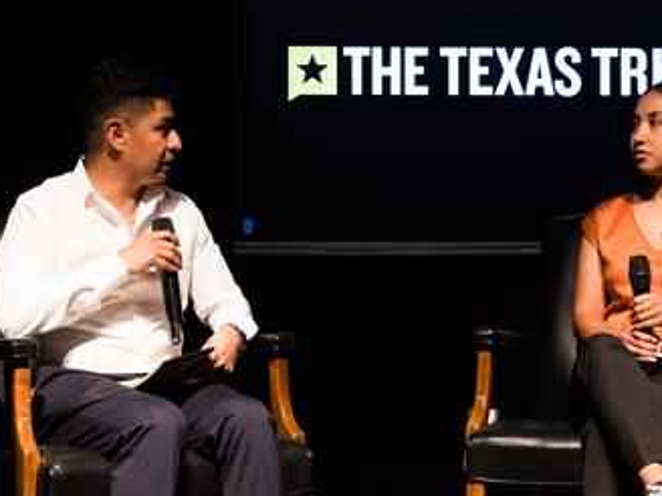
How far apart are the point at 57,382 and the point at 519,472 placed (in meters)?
1.00

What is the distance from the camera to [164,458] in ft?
11.5

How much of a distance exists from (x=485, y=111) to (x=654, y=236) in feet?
7.92

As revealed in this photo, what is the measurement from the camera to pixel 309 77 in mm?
6469

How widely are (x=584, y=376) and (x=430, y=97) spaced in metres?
2.69

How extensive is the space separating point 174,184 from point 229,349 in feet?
9.54

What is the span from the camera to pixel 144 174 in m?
3.87

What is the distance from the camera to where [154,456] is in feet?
11.5

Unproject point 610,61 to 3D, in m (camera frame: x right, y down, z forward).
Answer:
(1.00, -0.67, 6.41)

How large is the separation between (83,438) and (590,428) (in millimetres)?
1066

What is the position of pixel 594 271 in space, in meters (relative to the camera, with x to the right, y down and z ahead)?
(0.61, 0.05, 4.14)

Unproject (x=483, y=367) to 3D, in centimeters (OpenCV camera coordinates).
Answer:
(35, 27, 408)

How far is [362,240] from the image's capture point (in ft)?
21.2

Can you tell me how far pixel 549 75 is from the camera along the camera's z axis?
21.1 ft

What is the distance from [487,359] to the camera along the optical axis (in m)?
4.09

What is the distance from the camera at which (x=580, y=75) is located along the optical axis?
6.41 metres

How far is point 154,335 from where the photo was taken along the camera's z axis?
387 centimetres
